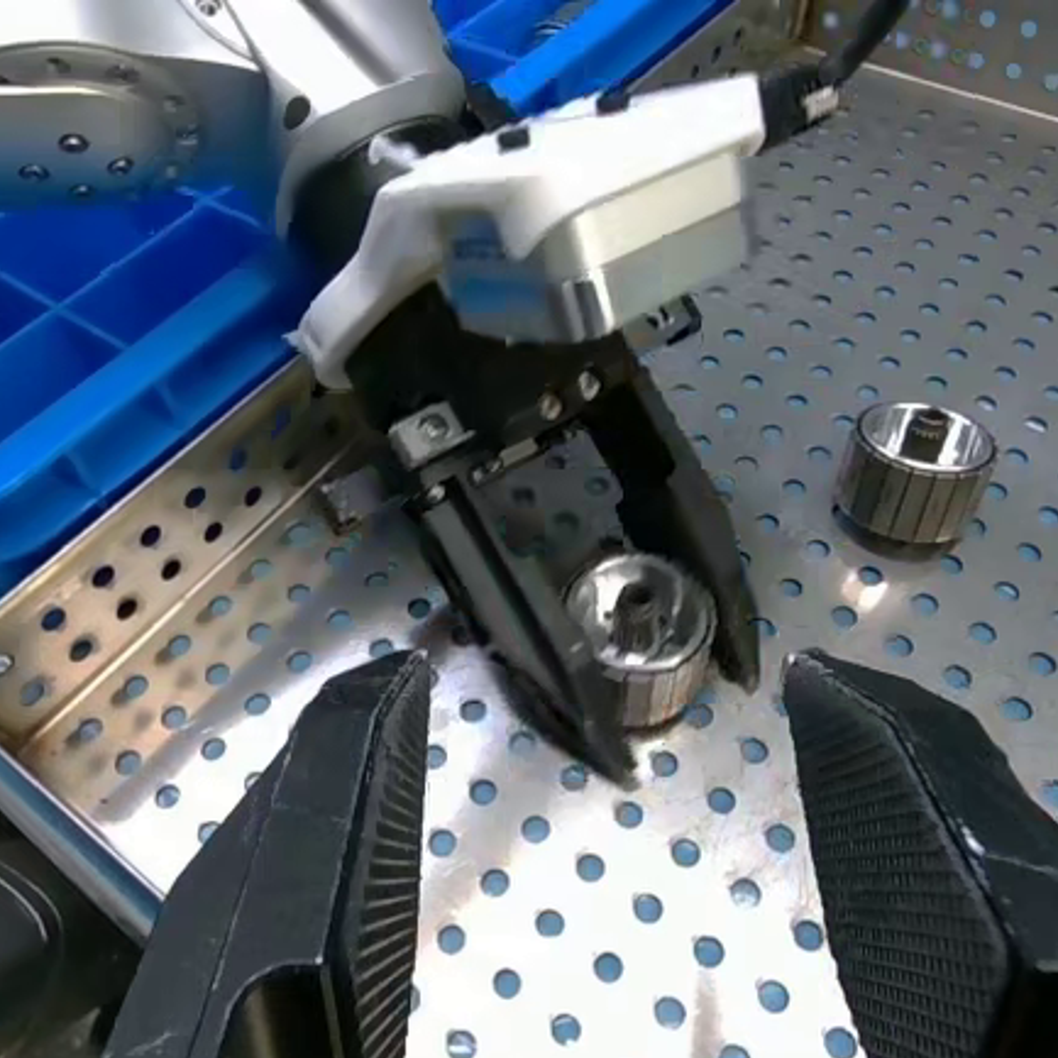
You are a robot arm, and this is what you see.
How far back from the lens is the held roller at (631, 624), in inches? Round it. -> 9 inches
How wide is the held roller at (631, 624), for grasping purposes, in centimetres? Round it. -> 3 centimetres
